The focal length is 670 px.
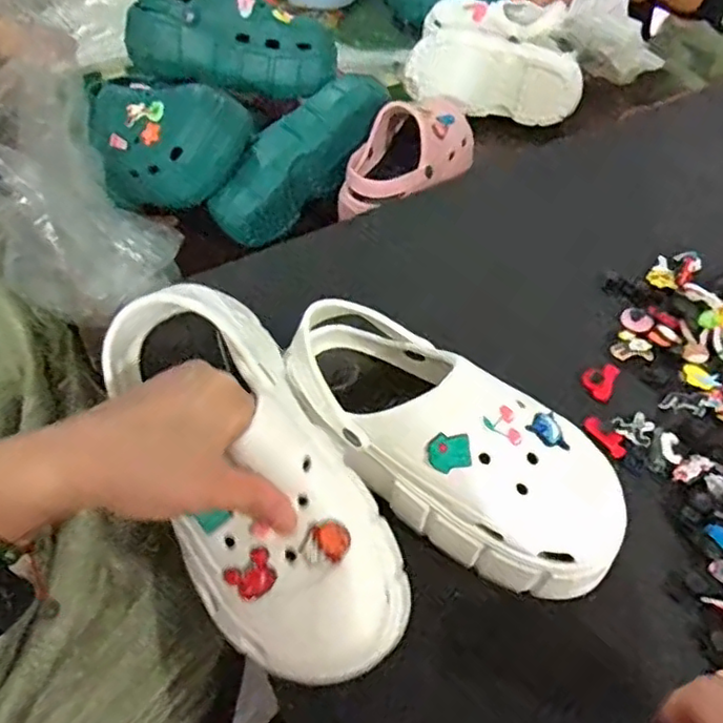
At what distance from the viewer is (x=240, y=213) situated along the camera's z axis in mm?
762

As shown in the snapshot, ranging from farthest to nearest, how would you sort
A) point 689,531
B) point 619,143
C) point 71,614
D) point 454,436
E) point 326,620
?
point 619,143 > point 71,614 > point 689,531 > point 454,436 > point 326,620

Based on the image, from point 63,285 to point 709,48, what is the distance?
3.852 feet

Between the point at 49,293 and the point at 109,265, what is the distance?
8.2cm

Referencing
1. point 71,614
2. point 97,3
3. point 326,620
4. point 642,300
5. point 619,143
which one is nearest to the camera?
point 326,620

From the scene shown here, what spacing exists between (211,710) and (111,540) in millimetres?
194

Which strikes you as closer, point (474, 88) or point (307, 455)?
point (307, 455)

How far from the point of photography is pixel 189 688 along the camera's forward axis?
617mm

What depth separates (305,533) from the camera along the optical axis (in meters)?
0.357

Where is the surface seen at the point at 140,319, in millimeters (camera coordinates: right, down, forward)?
(-134, -25, 403)

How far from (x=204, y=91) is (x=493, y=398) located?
49.3 cm

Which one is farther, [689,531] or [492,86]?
[492,86]

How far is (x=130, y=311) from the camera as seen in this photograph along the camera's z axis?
15.42 inches

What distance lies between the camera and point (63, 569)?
530mm

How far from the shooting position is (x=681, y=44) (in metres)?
1.217

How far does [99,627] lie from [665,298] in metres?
0.559

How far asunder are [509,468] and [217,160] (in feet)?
1.639

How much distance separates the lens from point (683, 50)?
1.222 m

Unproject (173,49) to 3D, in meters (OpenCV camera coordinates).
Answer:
(-0.225, -0.374, 0.801)

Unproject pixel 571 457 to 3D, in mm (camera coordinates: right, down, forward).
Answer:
(128, 59, 408)

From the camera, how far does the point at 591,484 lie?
1.326 feet

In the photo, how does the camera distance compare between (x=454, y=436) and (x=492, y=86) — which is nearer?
(x=454, y=436)

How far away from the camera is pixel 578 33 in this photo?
38.45 inches
